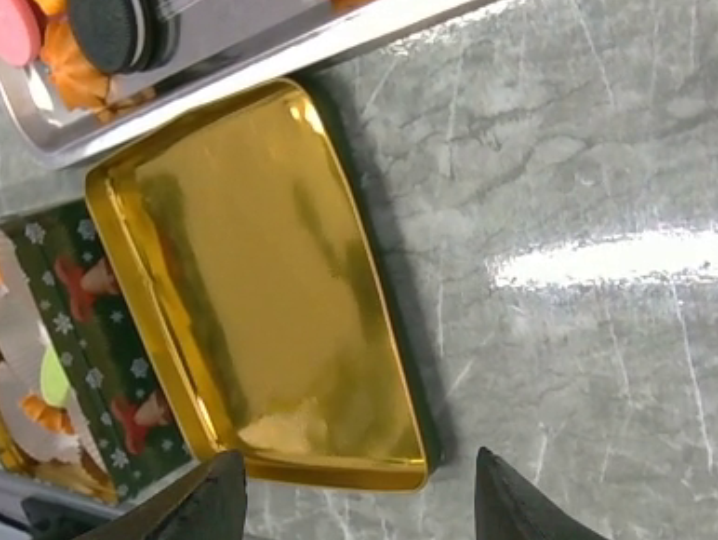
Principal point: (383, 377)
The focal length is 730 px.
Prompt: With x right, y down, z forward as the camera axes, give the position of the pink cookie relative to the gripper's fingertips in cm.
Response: (-18.3, -19.8, 20.9)

